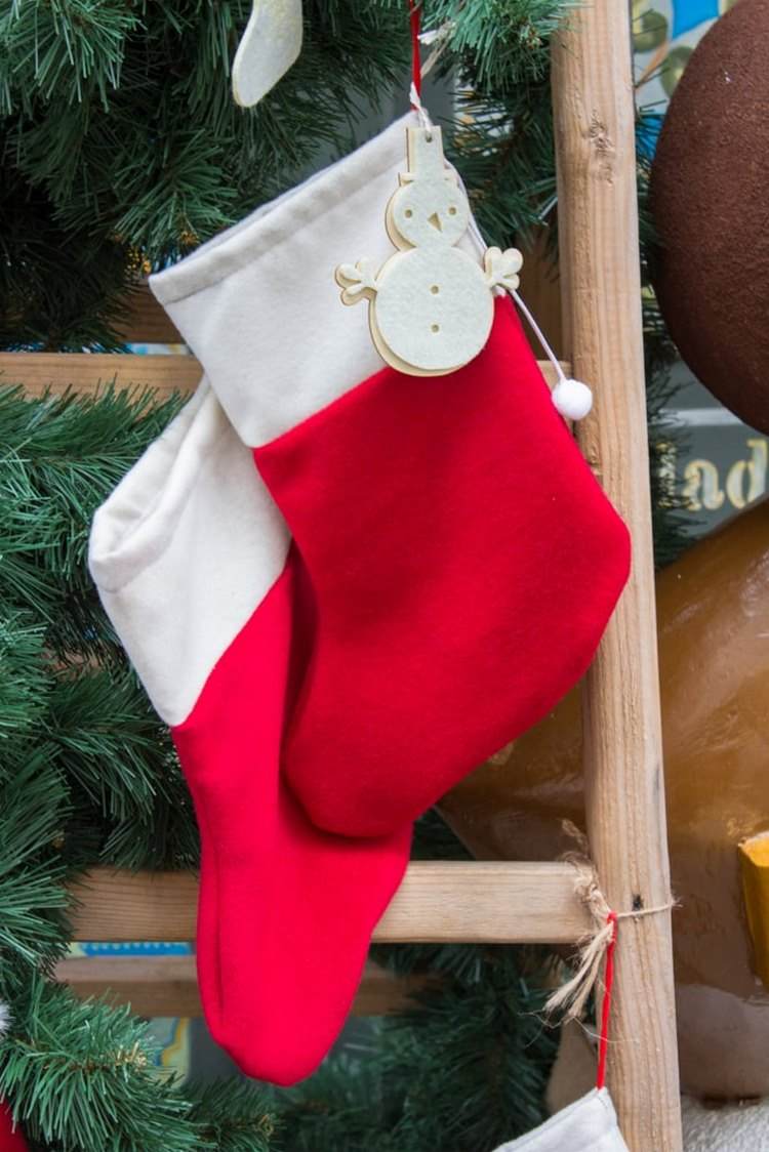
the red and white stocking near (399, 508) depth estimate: 1015 millimetres
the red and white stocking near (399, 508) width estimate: 172 millimetres
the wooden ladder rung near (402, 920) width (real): 47 millimetres
